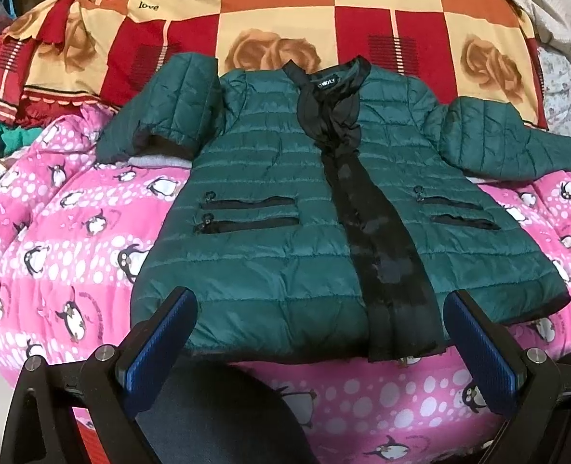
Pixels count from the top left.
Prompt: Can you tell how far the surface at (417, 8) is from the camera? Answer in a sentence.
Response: That's 49.1 centimetres.

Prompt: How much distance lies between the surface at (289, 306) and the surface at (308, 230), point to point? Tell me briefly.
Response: 8.6 centimetres

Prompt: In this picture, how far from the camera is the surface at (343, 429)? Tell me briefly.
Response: Looks like 23.4 centimetres.

